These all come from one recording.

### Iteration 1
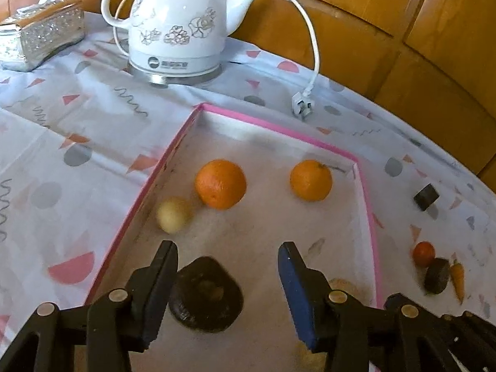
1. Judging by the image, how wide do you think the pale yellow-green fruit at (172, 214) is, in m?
about 0.027 m

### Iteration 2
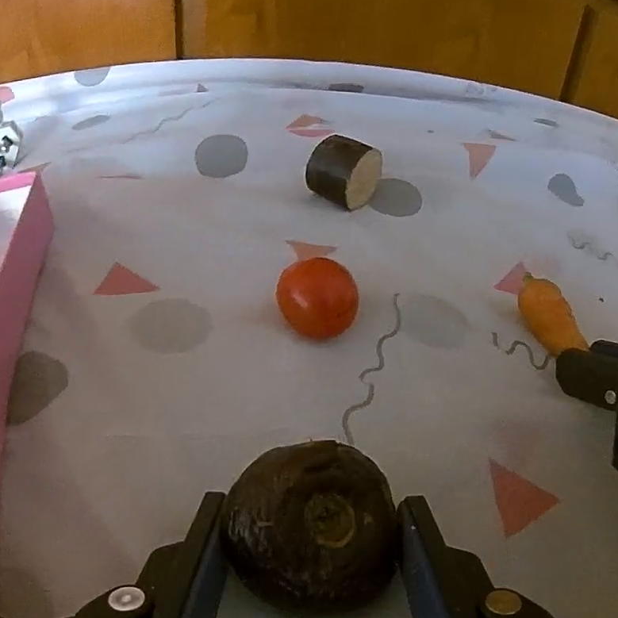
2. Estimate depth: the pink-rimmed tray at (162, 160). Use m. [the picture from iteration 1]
about 0.196 m
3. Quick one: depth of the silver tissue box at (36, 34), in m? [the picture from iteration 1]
about 0.288 m
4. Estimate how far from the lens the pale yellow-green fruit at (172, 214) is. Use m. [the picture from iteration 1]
about 0.171 m
